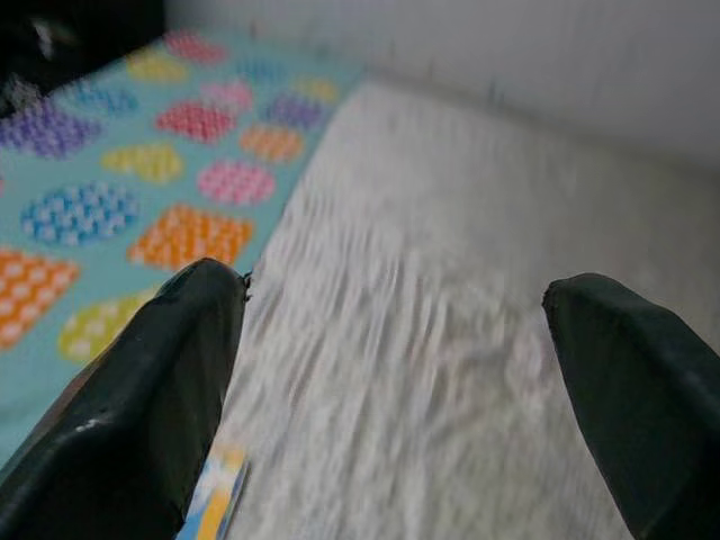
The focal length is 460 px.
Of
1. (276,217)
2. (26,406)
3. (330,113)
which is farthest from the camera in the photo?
(330,113)

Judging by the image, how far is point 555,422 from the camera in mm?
535

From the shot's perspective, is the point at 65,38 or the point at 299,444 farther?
the point at 65,38

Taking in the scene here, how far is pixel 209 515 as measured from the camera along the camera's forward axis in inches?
14.87

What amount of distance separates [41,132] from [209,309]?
2.872 ft

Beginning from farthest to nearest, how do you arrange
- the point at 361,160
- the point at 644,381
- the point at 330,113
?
the point at 330,113, the point at 361,160, the point at 644,381

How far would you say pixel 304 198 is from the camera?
0.78 metres

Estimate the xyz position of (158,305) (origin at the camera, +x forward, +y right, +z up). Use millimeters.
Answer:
(71, -32, -6)

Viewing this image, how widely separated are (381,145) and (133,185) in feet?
1.68

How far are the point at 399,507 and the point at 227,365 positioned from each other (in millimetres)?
394

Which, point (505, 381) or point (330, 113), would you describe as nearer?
point (505, 381)

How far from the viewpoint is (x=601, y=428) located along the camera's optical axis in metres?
0.08

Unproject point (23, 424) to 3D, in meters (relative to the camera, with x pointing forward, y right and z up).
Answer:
(0.399, -0.294, -0.135)

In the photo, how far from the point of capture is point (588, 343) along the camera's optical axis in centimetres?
8.5

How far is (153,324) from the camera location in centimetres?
6.6

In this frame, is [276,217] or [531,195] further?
[531,195]

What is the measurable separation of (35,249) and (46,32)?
0.80 meters

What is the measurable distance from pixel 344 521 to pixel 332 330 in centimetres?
22.1

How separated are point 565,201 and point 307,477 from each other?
81.8 cm

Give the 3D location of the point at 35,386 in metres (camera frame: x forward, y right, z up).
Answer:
(0.432, -0.307, -0.111)

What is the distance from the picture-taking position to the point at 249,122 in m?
0.94

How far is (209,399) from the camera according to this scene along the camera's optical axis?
0.08 meters

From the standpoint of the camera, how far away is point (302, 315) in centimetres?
57.6
